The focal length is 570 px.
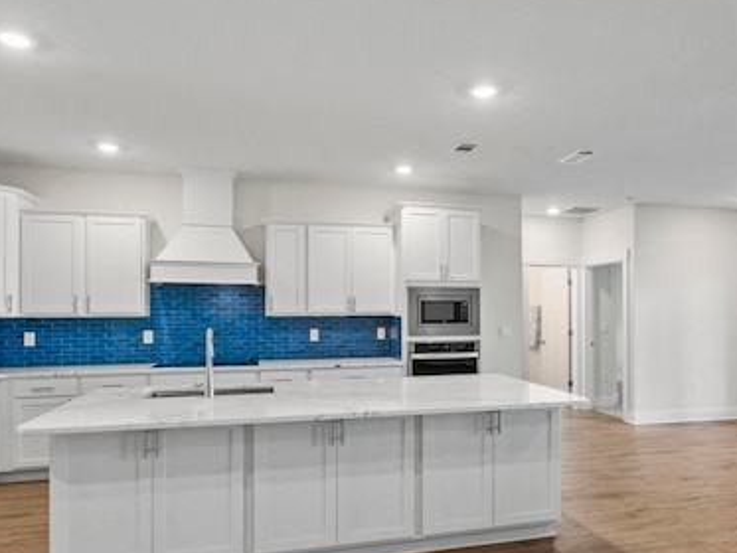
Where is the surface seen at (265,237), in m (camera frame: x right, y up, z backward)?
(-0.98, 0.37, -5.69)

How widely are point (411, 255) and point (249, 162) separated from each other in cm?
174

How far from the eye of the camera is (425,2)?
98.1 inches

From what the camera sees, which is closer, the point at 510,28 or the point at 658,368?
the point at 510,28

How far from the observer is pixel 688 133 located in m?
4.14

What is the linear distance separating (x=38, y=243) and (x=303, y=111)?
2.82 metres

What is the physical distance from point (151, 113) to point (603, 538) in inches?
156

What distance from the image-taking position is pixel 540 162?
5.03 metres

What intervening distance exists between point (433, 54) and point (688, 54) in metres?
1.30

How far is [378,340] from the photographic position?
609 centimetres

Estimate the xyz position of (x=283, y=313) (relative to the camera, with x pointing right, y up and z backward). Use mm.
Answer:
(-804, -361, -5591)

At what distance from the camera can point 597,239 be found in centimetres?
761

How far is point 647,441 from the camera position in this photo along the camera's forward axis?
5788mm

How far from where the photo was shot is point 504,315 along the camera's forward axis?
640cm

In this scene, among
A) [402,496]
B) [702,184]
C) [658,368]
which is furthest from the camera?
[658,368]

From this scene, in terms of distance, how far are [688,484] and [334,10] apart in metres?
4.22

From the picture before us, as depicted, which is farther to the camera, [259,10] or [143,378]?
[143,378]

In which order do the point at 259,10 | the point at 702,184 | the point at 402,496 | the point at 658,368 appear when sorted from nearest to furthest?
the point at 259,10 → the point at 402,496 → the point at 702,184 → the point at 658,368

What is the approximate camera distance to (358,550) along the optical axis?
10.2 feet

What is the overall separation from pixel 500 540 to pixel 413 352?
250 centimetres

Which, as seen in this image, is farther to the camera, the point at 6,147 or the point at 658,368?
the point at 658,368

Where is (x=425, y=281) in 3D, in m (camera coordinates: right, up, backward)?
(0.58, -0.06, -5.66)

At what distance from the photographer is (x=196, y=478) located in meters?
2.90
